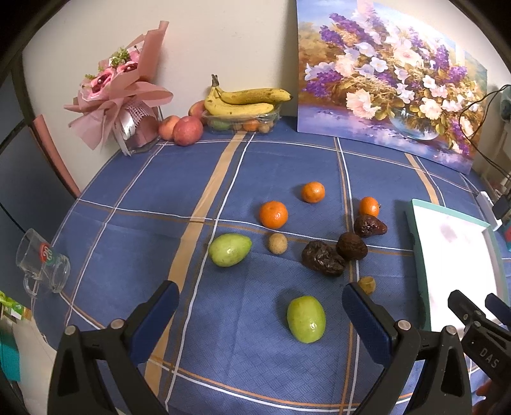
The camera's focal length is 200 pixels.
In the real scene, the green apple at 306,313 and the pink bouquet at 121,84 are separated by 48 cm, point to point.
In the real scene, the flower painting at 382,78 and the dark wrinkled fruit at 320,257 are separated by 43 cm, point to point.
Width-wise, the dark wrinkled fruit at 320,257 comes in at 3 cm.
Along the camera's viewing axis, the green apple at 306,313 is 17 cm out.
